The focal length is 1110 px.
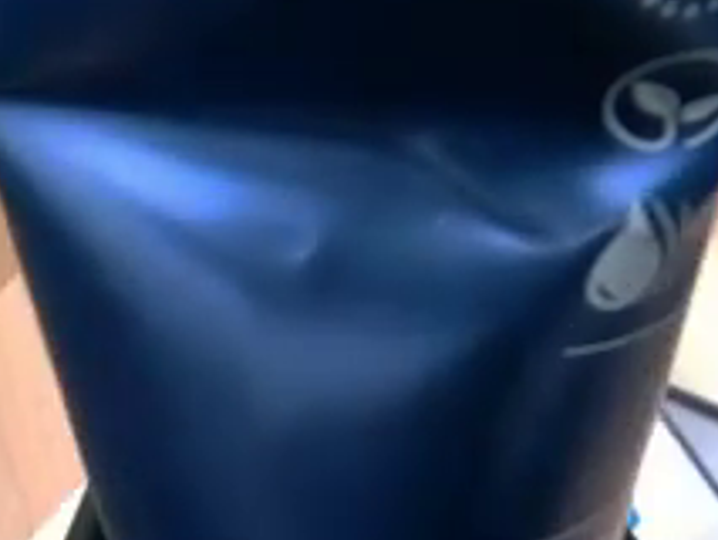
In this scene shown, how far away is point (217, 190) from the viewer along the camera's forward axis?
0.05 m

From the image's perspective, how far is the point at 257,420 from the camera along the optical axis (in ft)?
0.17

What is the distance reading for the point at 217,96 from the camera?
5.0cm

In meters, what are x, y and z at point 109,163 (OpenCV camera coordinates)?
(-0.012, -0.005, 0.051)

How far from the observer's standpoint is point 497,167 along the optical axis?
0.05 metres

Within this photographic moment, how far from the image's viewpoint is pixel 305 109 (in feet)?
0.17

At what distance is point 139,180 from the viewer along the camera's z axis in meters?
0.05

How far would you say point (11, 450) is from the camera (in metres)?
1.23

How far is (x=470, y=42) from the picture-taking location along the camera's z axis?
0.05 meters

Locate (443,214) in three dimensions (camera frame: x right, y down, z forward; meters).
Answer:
(0.004, -0.002, 0.051)

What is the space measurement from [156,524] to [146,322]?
0.47 inches

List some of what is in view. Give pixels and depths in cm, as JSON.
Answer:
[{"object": "tube", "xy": [352, 258], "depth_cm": 5.0}]
